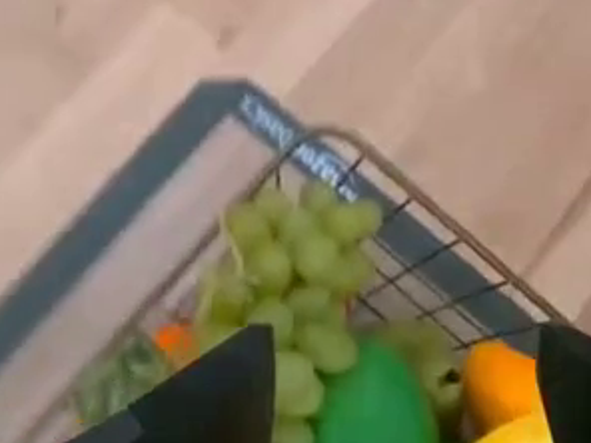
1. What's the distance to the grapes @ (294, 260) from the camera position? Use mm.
256 mm.
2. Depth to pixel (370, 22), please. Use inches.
16.6 in.
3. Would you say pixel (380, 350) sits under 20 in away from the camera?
Yes.
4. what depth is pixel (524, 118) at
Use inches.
16.6 in.
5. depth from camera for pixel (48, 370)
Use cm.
36.9 cm.
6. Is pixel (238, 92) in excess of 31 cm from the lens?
Yes.
